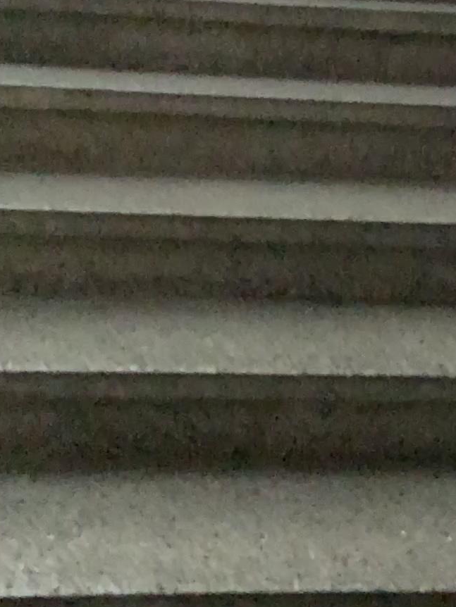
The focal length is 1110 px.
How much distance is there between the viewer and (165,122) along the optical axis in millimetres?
2142

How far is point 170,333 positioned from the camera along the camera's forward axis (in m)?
1.72

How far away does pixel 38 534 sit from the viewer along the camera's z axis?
1461 millimetres

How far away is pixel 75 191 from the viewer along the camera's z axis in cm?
189

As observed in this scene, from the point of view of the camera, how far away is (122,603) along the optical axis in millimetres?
1380

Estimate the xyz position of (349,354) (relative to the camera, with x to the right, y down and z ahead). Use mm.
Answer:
(185, 77, 1680)

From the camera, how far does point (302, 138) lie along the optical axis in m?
2.14

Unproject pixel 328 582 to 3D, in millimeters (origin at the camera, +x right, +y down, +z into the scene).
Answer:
(125, 341, 1388)

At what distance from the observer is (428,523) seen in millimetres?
1527

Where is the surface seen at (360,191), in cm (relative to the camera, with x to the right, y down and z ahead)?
(25, -21, 209)

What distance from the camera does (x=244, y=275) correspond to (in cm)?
189

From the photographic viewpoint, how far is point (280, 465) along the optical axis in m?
1.67
